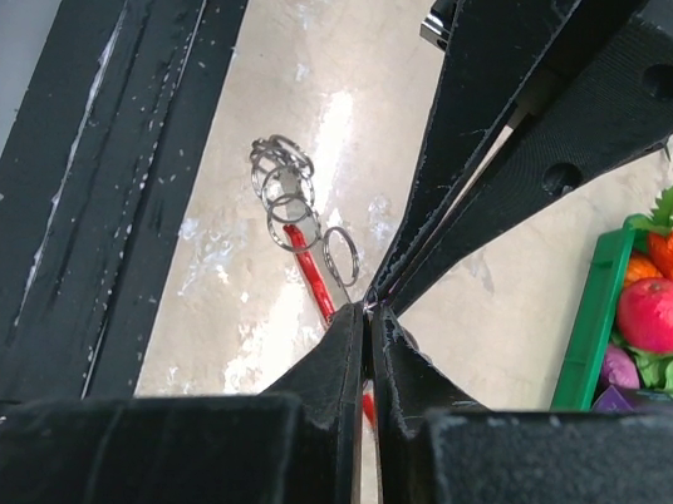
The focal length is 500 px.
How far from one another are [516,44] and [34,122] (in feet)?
1.506

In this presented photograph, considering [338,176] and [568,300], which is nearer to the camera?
[338,176]

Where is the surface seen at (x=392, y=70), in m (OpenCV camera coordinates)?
(0.063, -0.202, 0.547)

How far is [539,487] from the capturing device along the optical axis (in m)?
0.029

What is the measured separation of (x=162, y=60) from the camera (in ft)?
1.572

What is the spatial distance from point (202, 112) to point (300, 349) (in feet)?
0.816

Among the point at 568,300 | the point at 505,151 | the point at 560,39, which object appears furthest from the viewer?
the point at 568,300

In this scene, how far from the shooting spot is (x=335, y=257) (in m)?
0.506

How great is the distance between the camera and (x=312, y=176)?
0.508 metres

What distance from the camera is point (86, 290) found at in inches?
17.29

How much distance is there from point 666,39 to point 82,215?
459 mm

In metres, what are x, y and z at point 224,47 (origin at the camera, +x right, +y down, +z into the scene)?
(-0.111, -0.204, 0.500)

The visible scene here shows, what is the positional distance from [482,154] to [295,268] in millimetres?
387

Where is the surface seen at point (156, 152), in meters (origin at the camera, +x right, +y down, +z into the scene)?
(-0.166, -0.093, 0.471)

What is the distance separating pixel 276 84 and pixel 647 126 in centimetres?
46.1

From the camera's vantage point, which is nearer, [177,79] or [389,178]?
[177,79]

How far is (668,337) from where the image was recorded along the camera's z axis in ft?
1.552

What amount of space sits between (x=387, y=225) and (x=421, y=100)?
5.92 inches

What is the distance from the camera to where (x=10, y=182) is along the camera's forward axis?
42.9cm

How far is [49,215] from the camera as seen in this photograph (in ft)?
1.426

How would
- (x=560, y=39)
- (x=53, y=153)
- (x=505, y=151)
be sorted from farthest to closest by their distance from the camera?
(x=53, y=153), (x=505, y=151), (x=560, y=39)

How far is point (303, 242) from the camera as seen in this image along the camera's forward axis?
49.5 cm

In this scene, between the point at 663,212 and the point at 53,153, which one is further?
the point at 663,212
